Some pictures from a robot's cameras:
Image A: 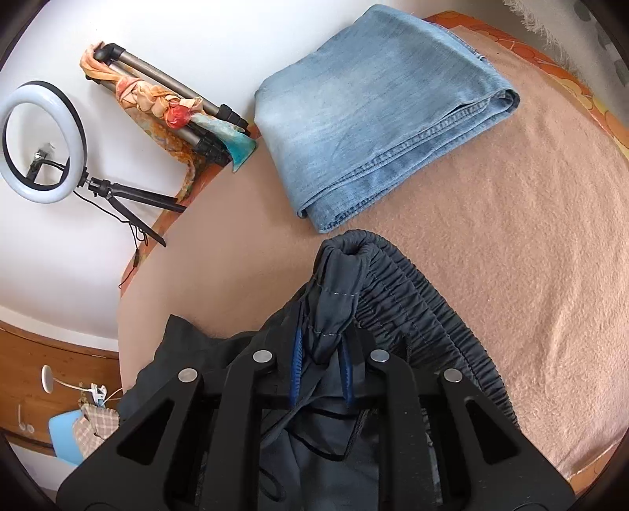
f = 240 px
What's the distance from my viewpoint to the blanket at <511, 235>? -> 13.6 cm
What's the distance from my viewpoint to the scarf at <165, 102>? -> 22.2 cm
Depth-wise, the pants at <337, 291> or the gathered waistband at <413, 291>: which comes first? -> the pants
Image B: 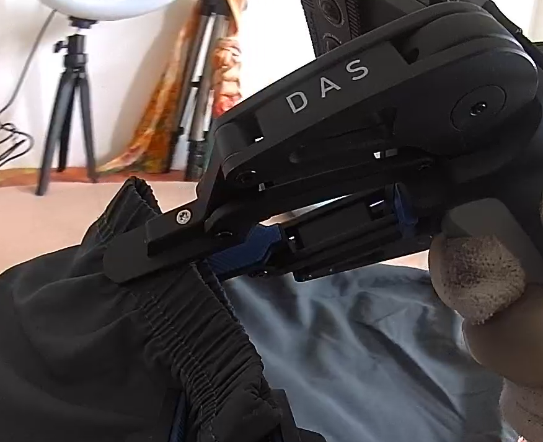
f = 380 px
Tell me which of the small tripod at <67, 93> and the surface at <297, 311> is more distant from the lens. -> the small tripod at <67, 93>
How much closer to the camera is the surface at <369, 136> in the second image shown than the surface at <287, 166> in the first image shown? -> 13.9 cm
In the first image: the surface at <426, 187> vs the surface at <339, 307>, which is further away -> the surface at <426, 187>
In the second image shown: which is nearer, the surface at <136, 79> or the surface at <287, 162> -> the surface at <287, 162>
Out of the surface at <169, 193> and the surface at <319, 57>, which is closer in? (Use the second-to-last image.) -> the surface at <319, 57>
